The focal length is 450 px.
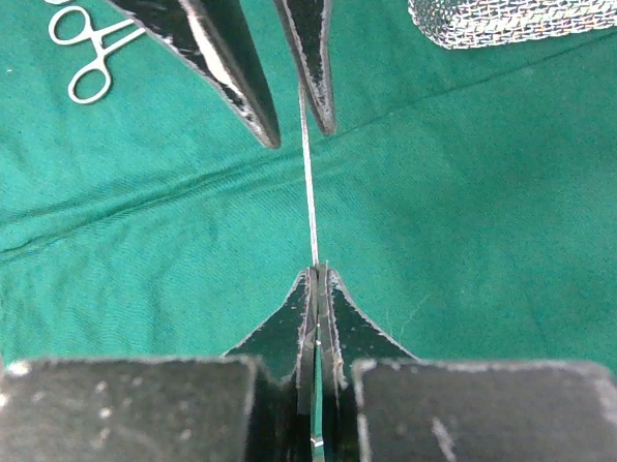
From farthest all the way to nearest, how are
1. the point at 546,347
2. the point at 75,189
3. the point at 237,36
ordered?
the point at 75,189 → the point at 546,347 → the point at 237,36

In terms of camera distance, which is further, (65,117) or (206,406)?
(65,117)

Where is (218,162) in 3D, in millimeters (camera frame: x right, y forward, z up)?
(-52, 263, 40)

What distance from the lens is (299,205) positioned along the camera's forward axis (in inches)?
9.89

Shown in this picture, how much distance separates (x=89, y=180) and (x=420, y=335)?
21.6 cm

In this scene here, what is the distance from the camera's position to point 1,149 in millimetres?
291

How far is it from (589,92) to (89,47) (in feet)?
0.975

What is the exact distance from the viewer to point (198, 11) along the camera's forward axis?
9.8 cm

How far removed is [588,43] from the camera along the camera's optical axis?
23.0 centimetres

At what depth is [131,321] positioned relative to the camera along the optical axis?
0.860 feet

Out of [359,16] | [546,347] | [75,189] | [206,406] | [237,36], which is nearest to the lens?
[206,406]

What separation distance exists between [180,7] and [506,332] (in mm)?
207

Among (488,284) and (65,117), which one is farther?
(65,117)

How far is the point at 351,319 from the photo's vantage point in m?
0.097

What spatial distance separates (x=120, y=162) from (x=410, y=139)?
17.3 cm

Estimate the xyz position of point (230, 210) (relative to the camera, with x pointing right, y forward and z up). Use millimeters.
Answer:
(-44, 258, 12)

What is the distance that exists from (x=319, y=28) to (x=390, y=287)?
0.158 m

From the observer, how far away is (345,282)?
24.2cm

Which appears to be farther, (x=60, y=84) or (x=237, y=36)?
(x=60, y=84)

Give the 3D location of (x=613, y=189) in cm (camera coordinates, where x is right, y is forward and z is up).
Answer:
(15.6, 22.2, 2.1)

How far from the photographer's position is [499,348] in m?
0.224

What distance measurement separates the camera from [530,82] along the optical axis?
0.769 feet

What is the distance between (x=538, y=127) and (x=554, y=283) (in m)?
0.082
